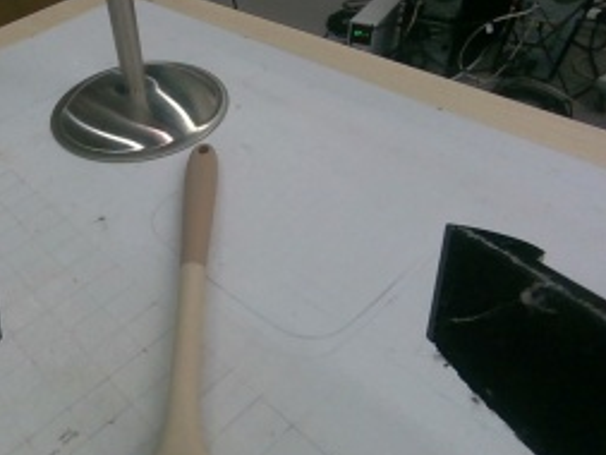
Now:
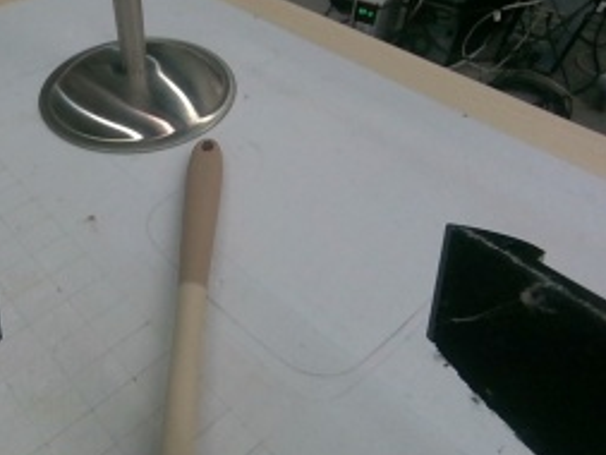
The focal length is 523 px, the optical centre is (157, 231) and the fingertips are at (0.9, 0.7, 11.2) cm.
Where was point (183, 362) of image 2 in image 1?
[186, 332]
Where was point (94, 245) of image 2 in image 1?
[105, 241]
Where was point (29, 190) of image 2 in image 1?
[45, 198]
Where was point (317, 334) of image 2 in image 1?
[308, 303]
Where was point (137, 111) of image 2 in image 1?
[138, 125]
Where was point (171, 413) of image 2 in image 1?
[177, 375]
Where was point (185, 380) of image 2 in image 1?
[189, 347]
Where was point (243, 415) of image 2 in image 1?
[243, 374]
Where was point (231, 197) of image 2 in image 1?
[226, 193]
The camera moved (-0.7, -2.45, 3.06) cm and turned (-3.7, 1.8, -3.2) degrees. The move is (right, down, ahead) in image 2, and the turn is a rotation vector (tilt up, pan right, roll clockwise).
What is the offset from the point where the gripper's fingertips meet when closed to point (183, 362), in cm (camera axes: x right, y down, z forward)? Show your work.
Same point in image 1: (186, 332)
Lens distortion: small
Without the rotation = (186, 332) rotated by (3.7, -1.8, 3.2) degrees = (165, 298)
Disparity in y = 298 - 362 = -64 px
Pixels from centre = 298 - 231 = 67 px
Depth = (focal length · move down - pixels from centre · move ahead) / disparity = (523 · (-2.45) - 67 · 3.06) / (-64) = (-1281.35 - 205.02) / (-64) = -1486.37 / (-64) = 23.2 cm
Right of the camera = (x - centre x) · depth / focal length = (183 - 157) · 23.2 / 523 = 1.2 cm
Down from the camera = (y - centre y) · depth / focal length = (362 - 231) · 23.2 / 523 = 5.8 cm
Offset = (right, down, depth) - fingertips = (1.2, 5.8, 23.2) - (0.9, 0.7, 11.2) = (0.3, 5.1, 12.0) cm
Between the fingers? no
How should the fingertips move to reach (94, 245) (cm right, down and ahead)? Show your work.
Same point in image 1: (105, 241)
Lens distortion: small
Without the rotation = (105, 241) rotated by (3.7, -1.8, 3.2) degrees = (89, 204)
Disparity in y = 204 - 245 = -41 px
Pixels from centre = 204 - 231 = -27 px
Depth = (focal length · move down - pixels from centre · move ahead) / disparity = (523 · (-2.45) - (-27) · 3.06) / (-41) = (-1281.35 - (-82.62)) / (-41) = -1198.73 / (-41) = 29.2 cm
Right of the camera = (x - centre x) · depth / focal length = (94 - 157) · 29.2 / 523 = -3.5 cm
Down from the camera = (y - centre y) · depth / focal length = (245 - 231) · 29.2 / 523 = 0.8 cm
Offset = (right, down, depth) - fingertips = (-3.5, 0.8, 29.2) - (0.9, 0.7, 11.2) = (-4.4, 0.1, 18.0) cm
Between the fingers? no
